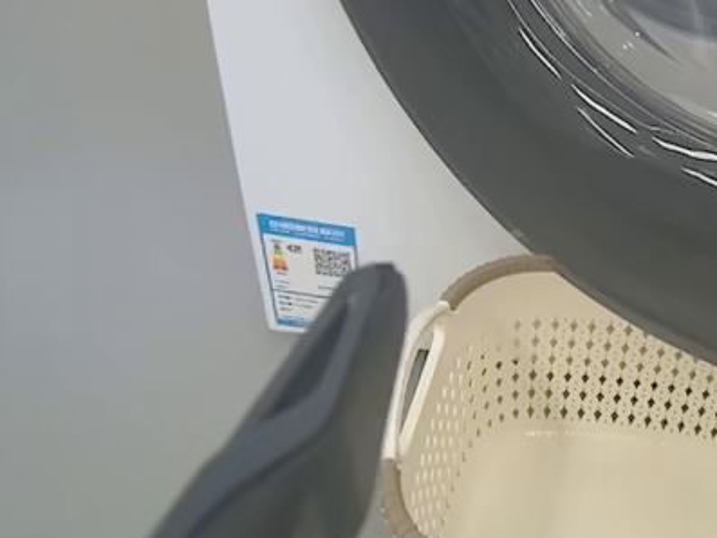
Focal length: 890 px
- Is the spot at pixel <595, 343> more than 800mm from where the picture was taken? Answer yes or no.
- no
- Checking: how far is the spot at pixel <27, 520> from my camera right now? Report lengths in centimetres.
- 59.1cm
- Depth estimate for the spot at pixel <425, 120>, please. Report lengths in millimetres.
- 440mm
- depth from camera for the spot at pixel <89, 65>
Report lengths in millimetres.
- 940mm
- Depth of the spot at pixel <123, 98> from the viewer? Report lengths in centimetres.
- 89.6cm
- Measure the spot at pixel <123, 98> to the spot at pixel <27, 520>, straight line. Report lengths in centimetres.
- 42.9cm
